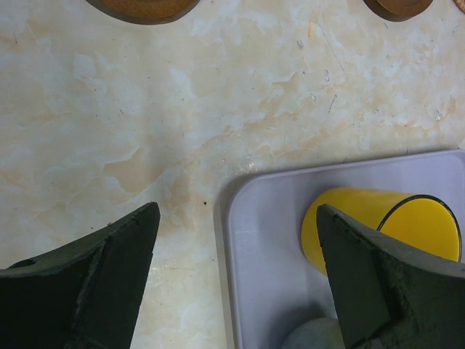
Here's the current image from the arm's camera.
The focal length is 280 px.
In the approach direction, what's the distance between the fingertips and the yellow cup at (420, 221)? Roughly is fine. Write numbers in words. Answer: Three centimetres.
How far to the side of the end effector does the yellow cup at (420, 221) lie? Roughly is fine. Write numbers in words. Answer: Fourteen centimetres right.
